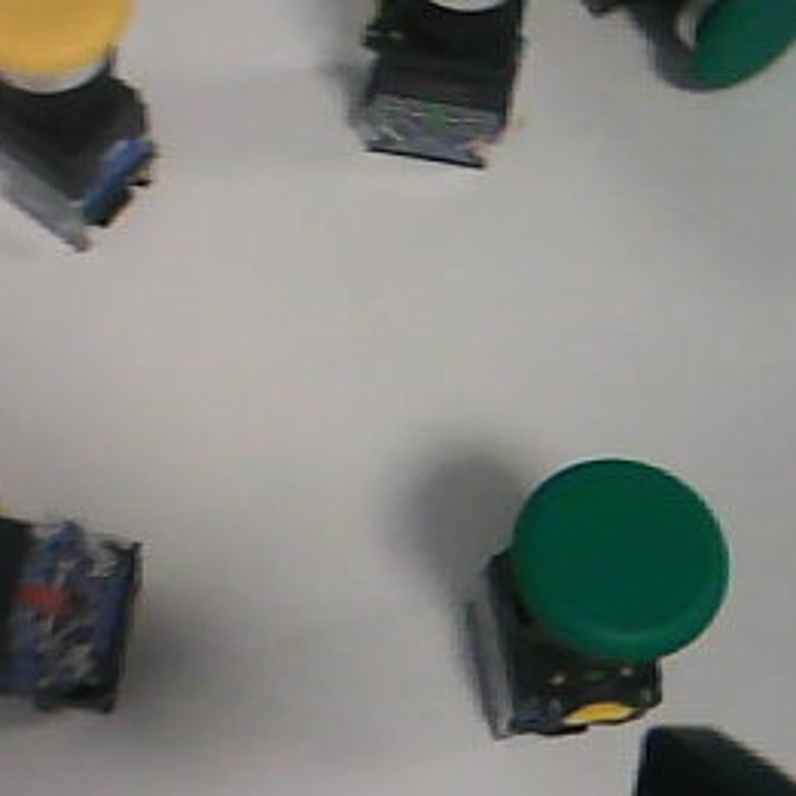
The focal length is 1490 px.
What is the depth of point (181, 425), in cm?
36.8
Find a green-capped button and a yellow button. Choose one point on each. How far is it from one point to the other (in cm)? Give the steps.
Green-capped button: at (617, 547), depth ≈ 27.0 cm
Yellow button: at (50, 4), depth ≈ 33.0 cm
Offset across the image ≈ 15.9 cm
Depth offset = 33.0 − 27.0 = 6.0 cm
Total distance = √(offset across the image² + depth offset²) = √(15.9² + 6.0²) = 17.0 cm
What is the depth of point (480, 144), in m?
0.387
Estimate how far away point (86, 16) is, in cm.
32.9
